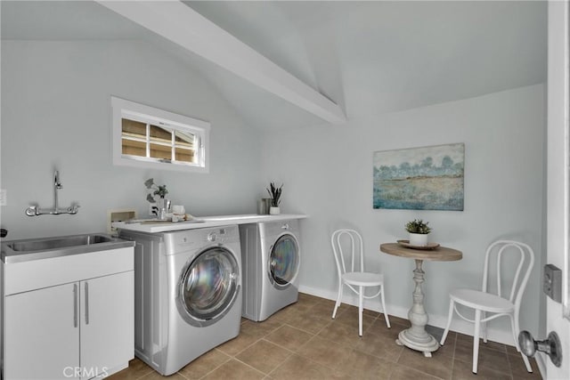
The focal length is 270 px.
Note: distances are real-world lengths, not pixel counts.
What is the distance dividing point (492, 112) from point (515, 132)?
246mm

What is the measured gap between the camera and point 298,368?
79.0 inches

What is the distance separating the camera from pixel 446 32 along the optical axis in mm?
2049

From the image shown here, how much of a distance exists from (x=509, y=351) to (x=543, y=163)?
5.14 ft

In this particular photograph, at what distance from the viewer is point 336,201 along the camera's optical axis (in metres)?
3.31

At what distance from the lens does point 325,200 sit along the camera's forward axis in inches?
133

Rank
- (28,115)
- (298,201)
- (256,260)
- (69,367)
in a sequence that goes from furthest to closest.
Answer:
(298,201) > (256,260) > (28,115) > (69,367)

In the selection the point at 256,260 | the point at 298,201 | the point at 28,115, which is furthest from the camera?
the point at 298,201

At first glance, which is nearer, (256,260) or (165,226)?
(165,226)

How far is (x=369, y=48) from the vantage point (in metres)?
2.30

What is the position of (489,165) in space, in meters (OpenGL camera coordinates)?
(1.82, 0.21, -2.43)

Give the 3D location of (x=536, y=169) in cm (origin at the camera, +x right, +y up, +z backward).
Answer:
(207, 17, -224)

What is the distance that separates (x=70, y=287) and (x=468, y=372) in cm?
275

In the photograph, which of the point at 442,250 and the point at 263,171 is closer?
the point at 442,250

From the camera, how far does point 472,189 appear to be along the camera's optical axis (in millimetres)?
2496

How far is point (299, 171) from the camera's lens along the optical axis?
361 cm

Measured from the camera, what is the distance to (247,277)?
2807 mm

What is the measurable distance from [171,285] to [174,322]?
0.89 ft

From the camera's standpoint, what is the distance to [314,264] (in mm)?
3492

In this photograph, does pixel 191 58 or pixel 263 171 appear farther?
pixel 263 171

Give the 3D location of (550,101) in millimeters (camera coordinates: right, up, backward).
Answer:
(760, 255, -778)

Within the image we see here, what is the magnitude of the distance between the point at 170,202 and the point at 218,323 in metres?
1.21

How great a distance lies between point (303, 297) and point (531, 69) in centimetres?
315
